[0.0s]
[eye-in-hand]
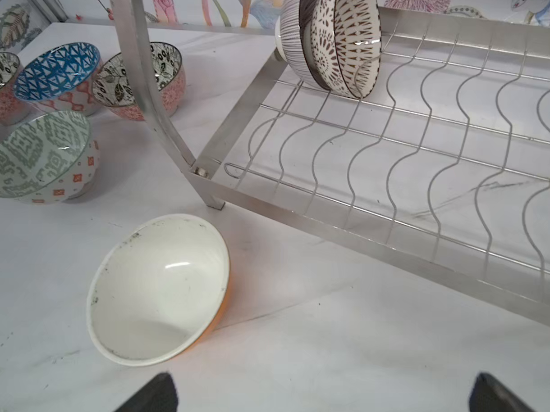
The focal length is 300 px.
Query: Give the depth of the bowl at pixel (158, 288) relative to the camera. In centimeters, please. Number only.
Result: 32.2
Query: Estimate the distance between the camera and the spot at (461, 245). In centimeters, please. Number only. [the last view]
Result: 25.8
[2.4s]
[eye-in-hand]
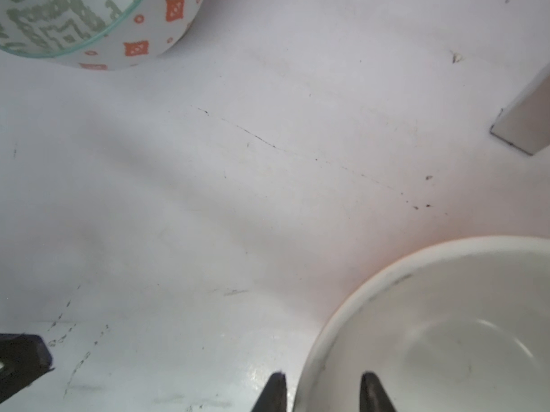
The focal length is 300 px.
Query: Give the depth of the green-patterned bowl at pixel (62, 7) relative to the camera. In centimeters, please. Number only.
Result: 18.0
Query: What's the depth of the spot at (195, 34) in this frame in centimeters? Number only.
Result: 17.7
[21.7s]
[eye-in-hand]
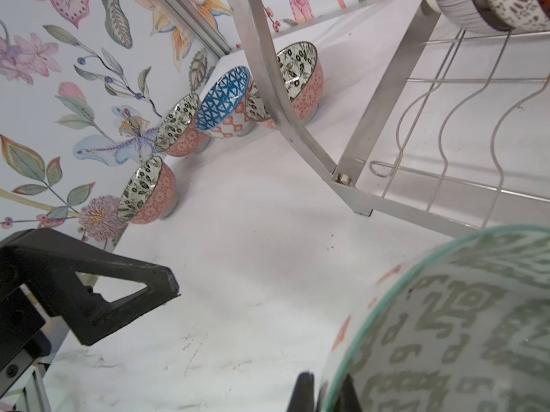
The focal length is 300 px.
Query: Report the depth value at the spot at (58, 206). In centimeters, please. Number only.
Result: 65.1
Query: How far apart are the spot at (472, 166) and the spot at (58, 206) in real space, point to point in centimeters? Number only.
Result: 70.9
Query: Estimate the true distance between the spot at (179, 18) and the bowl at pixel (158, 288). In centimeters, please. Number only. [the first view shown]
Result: 50.8
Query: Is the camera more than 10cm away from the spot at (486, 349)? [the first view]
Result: Yes
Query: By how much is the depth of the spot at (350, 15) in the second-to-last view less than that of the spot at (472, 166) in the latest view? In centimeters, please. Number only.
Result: 8.3
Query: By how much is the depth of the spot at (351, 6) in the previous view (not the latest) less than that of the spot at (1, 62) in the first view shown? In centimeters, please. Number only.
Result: 38.7
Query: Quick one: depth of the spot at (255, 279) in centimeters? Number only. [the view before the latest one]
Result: 15.3
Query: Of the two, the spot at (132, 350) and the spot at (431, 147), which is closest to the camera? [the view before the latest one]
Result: spot at (431, 147)
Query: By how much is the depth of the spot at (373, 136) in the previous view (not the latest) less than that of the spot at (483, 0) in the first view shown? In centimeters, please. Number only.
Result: 25.2
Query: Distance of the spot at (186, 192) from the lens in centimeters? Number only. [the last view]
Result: 55.8
